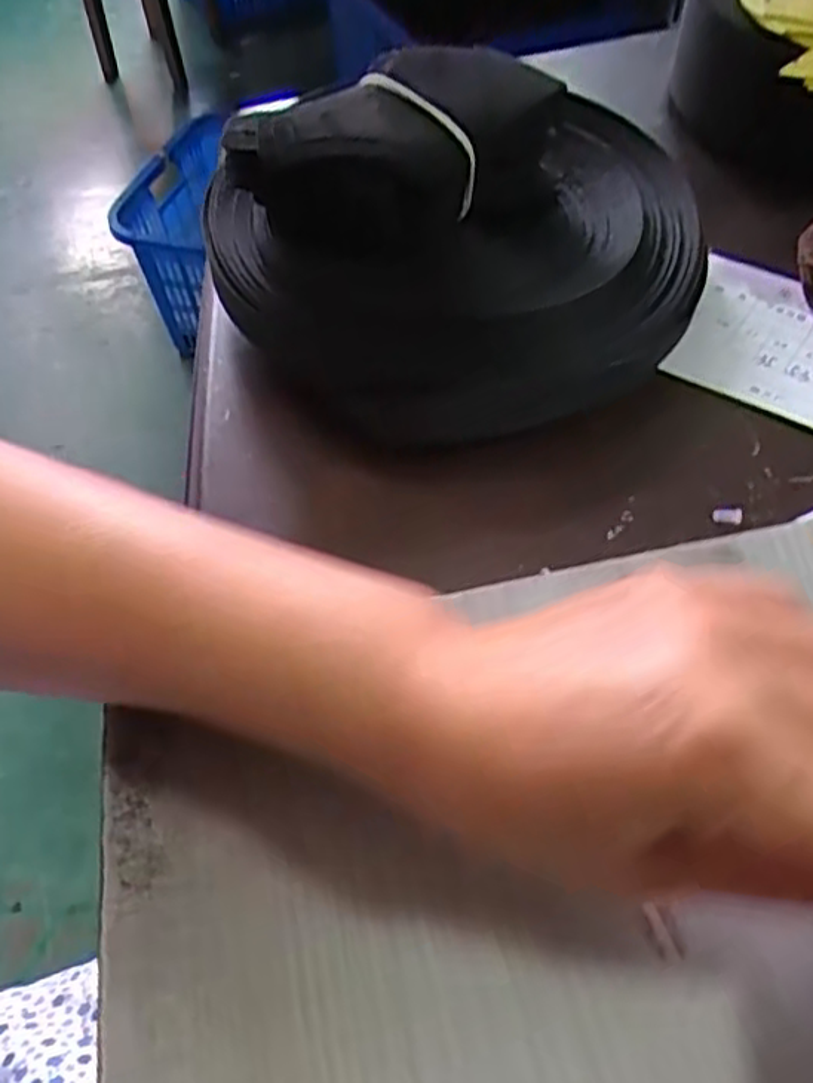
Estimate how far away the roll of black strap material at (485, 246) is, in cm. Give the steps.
Edges: (206, 246), (705, 246)
Real span ≈ 21.8 cm
Apparent span = 705 − 206 = 499 px
Focal length ≈ 850 px
Depth = focal length × real span ÷ apparent span = 850 × 21.8 ÷ 499 = 37.1 cm
